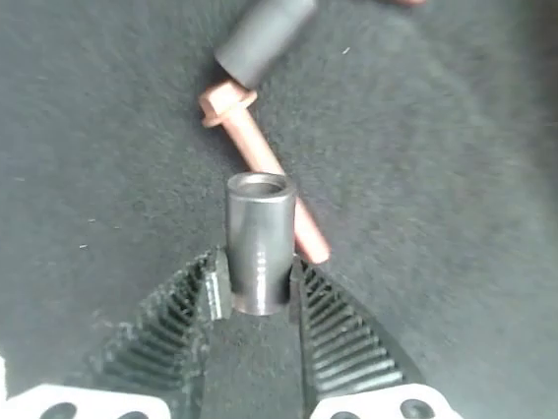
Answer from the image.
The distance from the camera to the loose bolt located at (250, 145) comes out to 6.5 inches.
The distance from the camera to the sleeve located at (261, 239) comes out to 4.6 inches.
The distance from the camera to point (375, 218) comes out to 7.3 inches.
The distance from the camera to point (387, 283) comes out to 7.7 inches.
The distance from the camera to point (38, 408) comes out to 2.9 inches.
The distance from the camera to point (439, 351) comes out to 8.2 inches.
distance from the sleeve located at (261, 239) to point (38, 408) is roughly 2.4 inches
